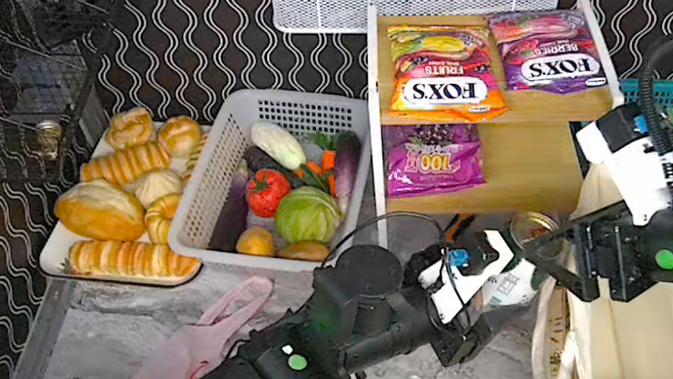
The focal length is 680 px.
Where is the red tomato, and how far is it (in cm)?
(265, 188), 107.2 cm
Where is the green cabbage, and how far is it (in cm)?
(308, 214), 100.9 cm
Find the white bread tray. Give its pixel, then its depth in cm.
(56, 257), 105.9 cm
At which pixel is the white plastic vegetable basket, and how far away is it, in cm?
(275, 180), 107.8 cm
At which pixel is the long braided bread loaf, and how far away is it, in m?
(89, 256), 1.029 m
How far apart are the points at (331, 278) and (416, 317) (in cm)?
11.1
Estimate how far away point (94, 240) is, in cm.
105.2
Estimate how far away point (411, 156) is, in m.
0.877
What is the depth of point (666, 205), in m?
0.546
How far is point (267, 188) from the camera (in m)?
1.072
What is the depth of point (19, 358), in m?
1.004
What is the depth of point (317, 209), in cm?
101.7
